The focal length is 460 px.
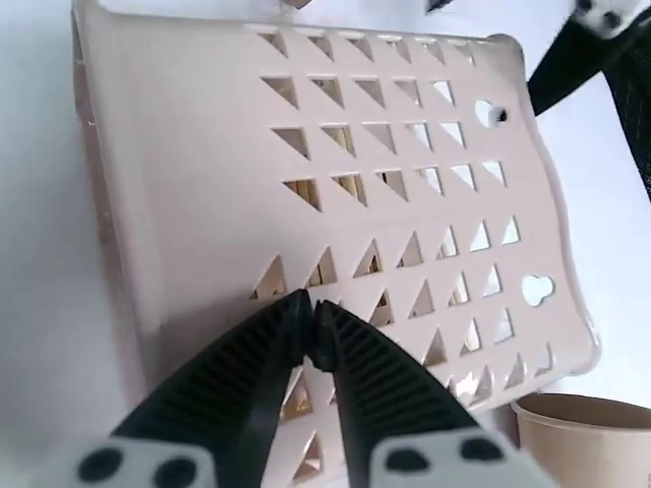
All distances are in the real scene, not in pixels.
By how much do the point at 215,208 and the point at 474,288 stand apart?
0.346 feet

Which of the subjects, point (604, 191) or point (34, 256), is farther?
point (604, 191)

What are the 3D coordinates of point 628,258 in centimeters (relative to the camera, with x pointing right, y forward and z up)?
(19.7, 31.0, -1.0)

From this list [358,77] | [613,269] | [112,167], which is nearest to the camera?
[112,167]

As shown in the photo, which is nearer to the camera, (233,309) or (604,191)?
(233,309)

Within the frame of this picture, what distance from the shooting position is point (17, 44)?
6.07 inches

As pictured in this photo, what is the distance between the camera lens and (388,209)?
0.17m

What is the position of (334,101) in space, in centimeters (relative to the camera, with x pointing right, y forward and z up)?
(-0.1, 17.7, 5.5)

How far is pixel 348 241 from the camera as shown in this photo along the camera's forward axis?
0.16 m

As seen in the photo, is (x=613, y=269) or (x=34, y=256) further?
(x=613, y=269)

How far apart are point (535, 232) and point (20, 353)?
20.4 centimetres

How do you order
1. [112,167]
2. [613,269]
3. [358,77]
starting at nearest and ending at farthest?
1. [112,167]
2. [358,77]
3. [613,269]

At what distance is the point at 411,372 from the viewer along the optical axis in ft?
0.33

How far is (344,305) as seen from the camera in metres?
0.15

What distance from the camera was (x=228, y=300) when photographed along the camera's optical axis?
0.456 feet

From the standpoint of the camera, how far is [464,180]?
0.640 feet

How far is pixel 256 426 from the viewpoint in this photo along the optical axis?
9.2 centimetres

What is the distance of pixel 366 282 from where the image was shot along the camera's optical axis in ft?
0.53

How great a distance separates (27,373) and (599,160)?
1.087 ft

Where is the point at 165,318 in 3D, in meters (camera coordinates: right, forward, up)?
(-0.048, 0.131, -0.021)

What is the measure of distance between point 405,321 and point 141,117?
11.0 cm

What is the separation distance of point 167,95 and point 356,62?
7.8 centimetres

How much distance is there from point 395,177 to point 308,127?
0.128ft
